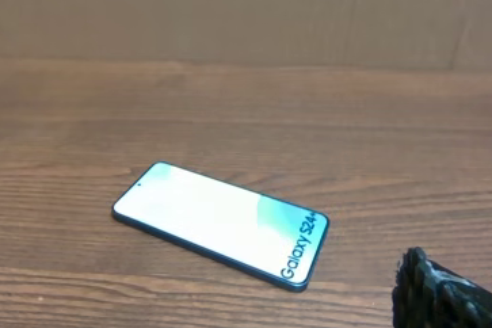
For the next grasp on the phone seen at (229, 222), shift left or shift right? right
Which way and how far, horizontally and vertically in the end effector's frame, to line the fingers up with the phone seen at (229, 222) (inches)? 1.1 right, 5.7 down
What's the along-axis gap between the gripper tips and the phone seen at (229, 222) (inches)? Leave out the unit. 7.8
